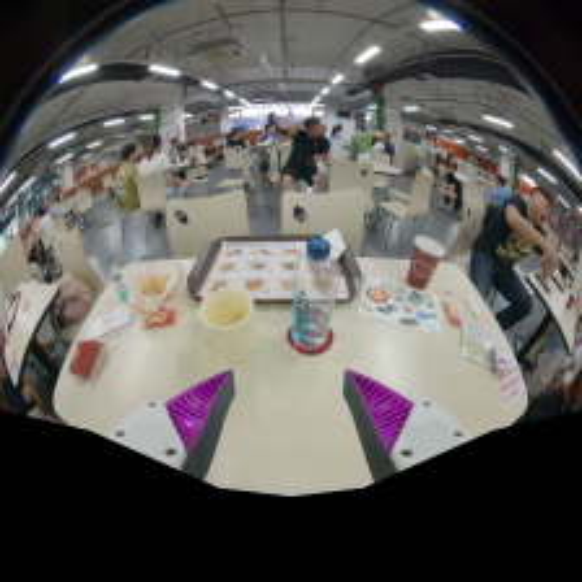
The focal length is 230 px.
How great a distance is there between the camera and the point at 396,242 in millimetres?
2419

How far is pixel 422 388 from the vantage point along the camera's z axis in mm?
338

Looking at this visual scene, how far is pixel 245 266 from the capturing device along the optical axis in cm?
60.0

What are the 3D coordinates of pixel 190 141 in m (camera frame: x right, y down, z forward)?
(-2.901, -4.235, 4.955)

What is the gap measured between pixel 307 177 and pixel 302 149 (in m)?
0.352

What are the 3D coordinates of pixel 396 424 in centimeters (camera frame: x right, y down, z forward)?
(4.6, 6.0, 8.0)

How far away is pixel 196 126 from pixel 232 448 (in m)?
7.883

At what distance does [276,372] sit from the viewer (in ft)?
1.232

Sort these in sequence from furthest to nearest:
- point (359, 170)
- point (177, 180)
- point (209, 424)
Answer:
point (177, 180) > point (359, 170) > point (209, 424)

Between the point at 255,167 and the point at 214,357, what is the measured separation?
12.098ft

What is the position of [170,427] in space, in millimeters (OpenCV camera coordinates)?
(-51, 57, 71)

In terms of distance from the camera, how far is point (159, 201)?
1814 mm

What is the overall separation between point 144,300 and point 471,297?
88.9 cm

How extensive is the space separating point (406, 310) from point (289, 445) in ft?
1.286

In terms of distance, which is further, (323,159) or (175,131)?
(175,131)

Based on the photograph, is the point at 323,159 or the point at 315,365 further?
the point at 323,159

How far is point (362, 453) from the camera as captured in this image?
0.855 feet

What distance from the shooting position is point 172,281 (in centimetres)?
48.3

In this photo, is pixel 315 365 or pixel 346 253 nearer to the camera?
pixel 315 365

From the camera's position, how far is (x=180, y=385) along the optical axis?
0.342 metres

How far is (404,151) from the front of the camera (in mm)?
5029

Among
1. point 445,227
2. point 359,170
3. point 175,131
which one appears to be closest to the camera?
point 359,170

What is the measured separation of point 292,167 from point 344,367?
2.492 meters
